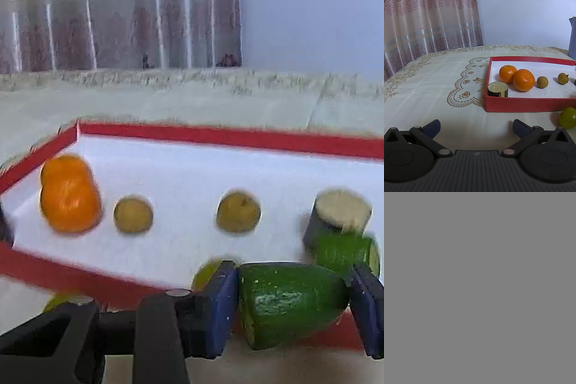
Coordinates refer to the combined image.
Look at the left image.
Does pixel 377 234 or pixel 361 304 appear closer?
pixel 361 304

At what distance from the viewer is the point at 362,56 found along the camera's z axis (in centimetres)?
109.7

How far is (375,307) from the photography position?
0.092 meters

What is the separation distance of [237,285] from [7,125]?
20.25 inches

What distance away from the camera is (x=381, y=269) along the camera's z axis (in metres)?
0.246

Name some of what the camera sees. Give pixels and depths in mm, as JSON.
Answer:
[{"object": "green wedge", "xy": [290, 301], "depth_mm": 122}]

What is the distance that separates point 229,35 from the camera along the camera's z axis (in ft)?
4.512

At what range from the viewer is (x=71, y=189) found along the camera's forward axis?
0.299 m

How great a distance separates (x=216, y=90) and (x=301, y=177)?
0.277 meters

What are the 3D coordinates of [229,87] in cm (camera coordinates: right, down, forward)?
(5.0, -14.4, 60.1)

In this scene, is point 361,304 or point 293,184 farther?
point 293,184

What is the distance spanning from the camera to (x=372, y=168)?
331 mm

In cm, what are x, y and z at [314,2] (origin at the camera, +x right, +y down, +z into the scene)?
(32.7, -53.5, 113.3)

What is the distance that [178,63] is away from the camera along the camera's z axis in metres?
1.323

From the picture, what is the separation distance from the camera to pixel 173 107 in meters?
0.544

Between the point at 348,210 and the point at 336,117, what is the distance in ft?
0.823

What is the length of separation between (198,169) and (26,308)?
18.8 centimetres

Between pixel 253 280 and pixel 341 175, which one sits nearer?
pixel 253 280
